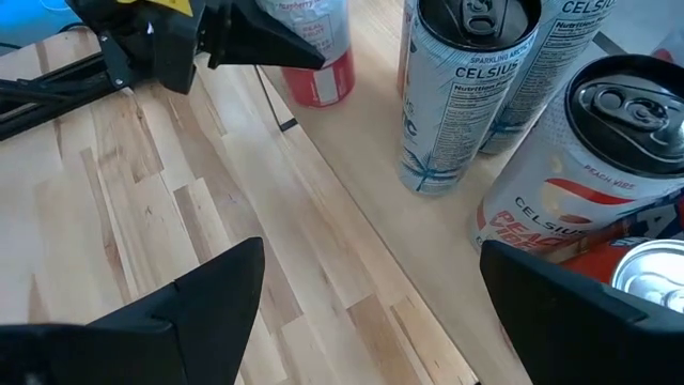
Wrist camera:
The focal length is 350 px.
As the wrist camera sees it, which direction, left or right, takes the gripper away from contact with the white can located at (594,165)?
left

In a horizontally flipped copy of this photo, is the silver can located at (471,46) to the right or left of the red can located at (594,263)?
right

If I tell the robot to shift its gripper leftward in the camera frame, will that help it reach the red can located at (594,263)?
no

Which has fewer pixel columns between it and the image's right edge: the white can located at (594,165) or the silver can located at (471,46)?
the white can

